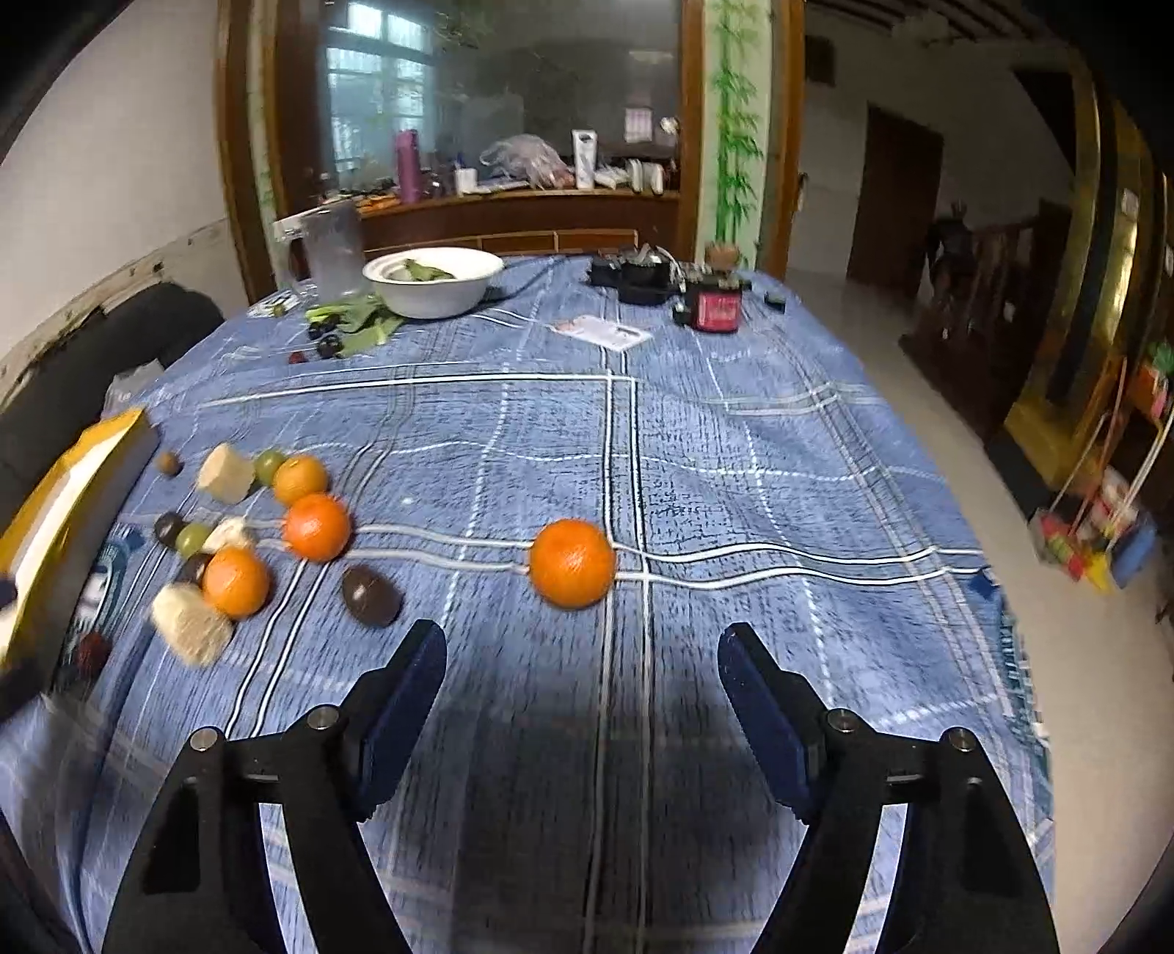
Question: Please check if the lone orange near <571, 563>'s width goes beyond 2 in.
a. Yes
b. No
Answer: b.

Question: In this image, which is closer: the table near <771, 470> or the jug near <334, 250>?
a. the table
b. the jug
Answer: a.

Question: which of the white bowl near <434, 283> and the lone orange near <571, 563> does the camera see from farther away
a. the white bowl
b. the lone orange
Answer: a.

